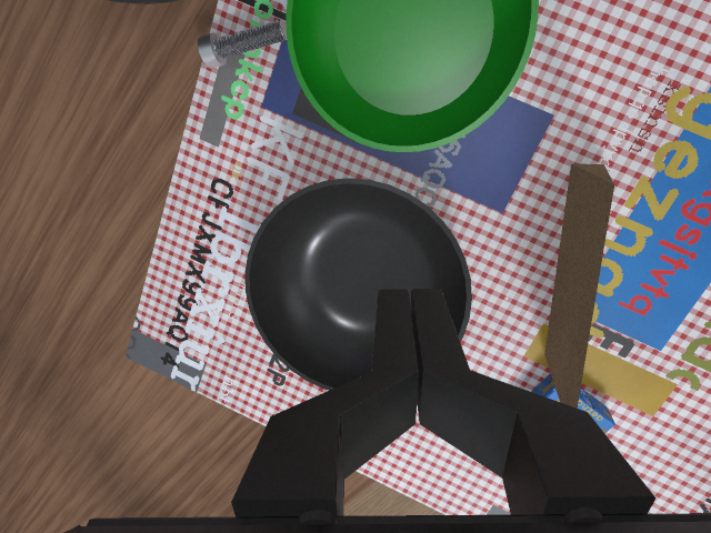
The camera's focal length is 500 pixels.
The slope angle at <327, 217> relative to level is 38°.
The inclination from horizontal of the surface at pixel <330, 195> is 57°.
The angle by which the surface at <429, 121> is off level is 48°.
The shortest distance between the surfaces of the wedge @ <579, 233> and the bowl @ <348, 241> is 50 millimeters.
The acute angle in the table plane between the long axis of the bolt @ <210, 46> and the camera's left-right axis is 13°.
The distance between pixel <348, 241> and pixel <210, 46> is 142 millimeters.
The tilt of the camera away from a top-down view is 21°.
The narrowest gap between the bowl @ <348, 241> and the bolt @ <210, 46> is 87 millimeters.
